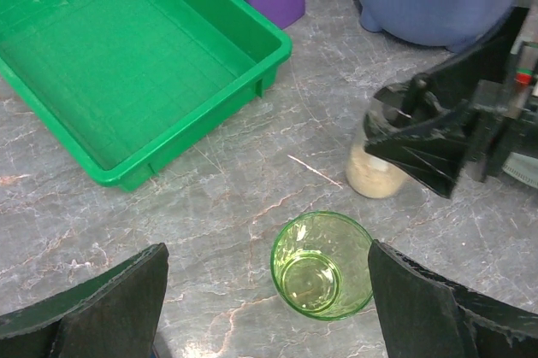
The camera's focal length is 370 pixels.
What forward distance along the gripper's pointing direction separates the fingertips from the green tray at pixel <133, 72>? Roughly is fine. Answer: Looks like 32 cm.
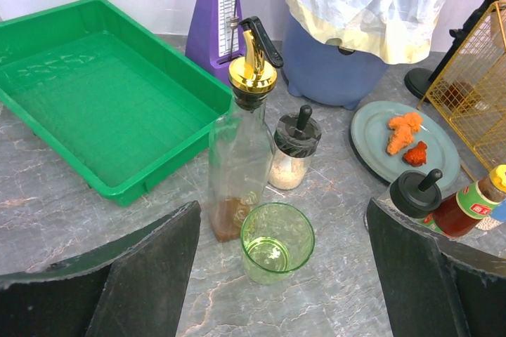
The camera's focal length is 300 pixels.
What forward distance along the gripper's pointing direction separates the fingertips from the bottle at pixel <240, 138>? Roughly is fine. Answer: Looks like 10 cm.
